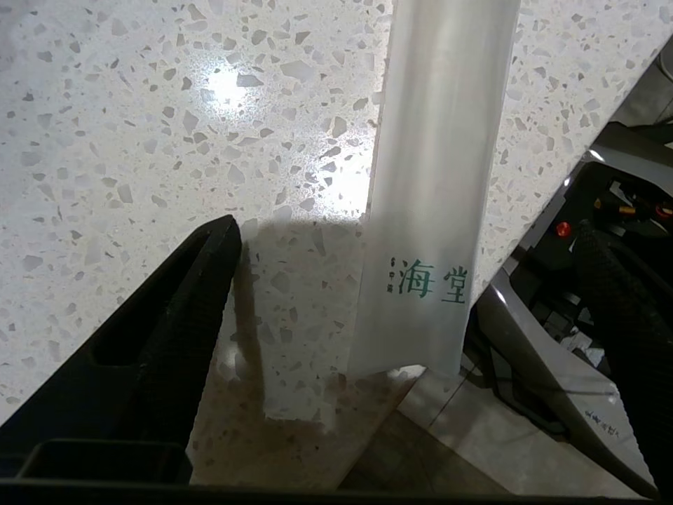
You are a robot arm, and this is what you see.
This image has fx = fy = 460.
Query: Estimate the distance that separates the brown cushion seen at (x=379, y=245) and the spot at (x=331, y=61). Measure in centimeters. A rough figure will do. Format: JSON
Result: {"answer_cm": null}
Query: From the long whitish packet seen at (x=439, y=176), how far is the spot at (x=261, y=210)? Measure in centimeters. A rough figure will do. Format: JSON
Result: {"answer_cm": 5}
